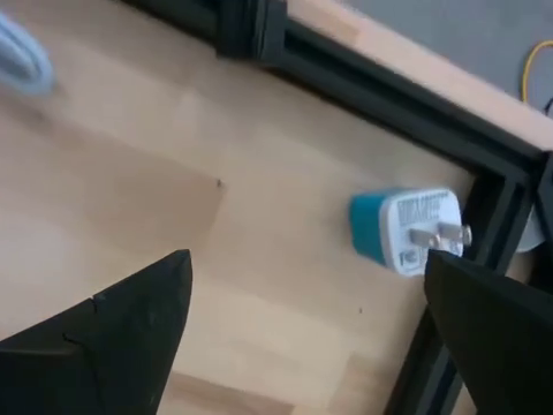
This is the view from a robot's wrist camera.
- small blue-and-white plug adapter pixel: 408,231
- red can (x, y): red can not visible
